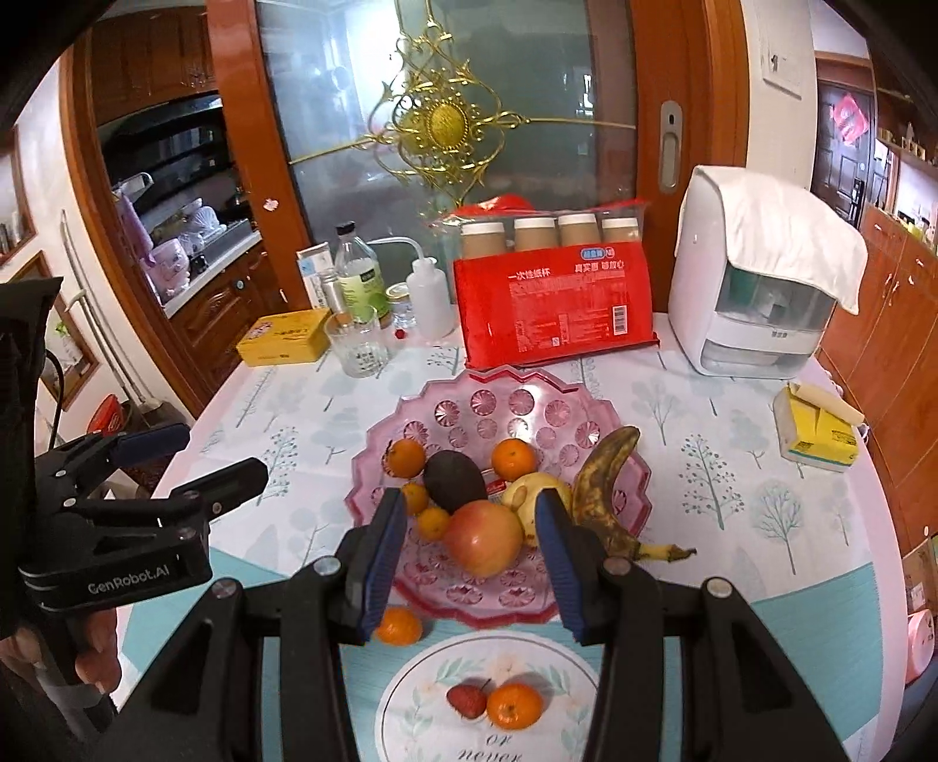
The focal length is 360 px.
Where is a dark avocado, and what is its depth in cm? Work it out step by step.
Position in the image: (451, 480)
Edges: (427, 491), (479, 468)
Apparent size = √((479 - 427)² + (491 - 468)²) = 57 px
Physical size ≈ 5.4 cm
Depth = focal length · physical size / apparent size = 360 · 5.4 / 57 = 34.1 cm
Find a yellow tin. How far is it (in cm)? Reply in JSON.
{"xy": [284, 337], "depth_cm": 56.3}
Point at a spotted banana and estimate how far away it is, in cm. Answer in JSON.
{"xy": [604, 486], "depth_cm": 28.1}
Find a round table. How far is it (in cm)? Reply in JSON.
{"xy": [732, 527], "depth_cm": 29.7}
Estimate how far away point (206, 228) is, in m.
1.166
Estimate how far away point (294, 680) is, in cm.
4.3
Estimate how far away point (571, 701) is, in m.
0.216
